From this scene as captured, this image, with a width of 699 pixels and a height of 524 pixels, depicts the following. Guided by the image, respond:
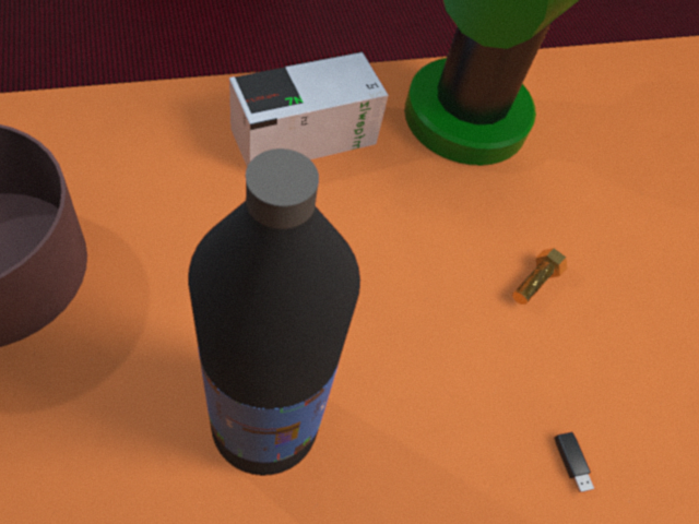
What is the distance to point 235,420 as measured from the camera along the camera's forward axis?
39.6 cm

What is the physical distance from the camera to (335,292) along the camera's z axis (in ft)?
0.993

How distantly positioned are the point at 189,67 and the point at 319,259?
1617 mm

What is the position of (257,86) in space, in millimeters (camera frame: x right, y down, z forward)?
(-90, -171, 619)

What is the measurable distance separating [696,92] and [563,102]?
185mm

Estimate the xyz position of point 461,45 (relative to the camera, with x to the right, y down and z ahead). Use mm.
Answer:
(109, -212, 629)

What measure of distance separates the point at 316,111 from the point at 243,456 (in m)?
0.329

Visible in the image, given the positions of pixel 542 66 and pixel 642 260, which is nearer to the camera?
pixel 642 260

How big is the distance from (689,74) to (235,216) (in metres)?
0.766

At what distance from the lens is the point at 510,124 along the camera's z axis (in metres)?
0.691

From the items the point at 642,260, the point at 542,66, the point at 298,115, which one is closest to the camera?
the point at 298,115

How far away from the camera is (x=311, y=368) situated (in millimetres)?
330

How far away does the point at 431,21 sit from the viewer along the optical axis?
1994mm

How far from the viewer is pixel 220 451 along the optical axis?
0.493 metres

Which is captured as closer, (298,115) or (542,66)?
(298,115)

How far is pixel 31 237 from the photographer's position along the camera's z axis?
57.5cm

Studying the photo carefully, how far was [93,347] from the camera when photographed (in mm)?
532
